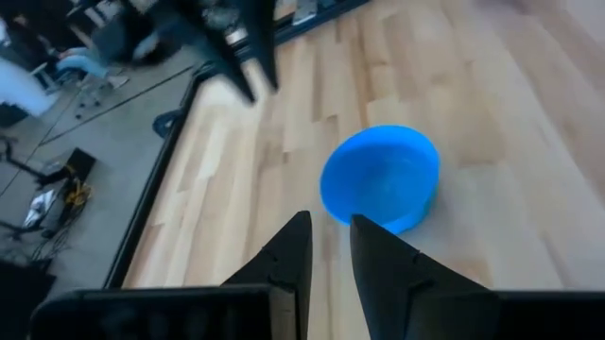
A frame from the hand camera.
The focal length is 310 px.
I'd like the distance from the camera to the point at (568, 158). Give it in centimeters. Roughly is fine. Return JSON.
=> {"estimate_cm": 27}
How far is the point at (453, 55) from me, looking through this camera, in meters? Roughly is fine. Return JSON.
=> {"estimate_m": 0.40}
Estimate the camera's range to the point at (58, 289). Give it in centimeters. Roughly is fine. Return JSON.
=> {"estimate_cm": 219}
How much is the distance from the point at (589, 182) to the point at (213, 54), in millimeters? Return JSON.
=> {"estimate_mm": 313}
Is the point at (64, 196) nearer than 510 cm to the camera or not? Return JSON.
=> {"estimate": true}
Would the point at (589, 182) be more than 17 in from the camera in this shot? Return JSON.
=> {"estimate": false}
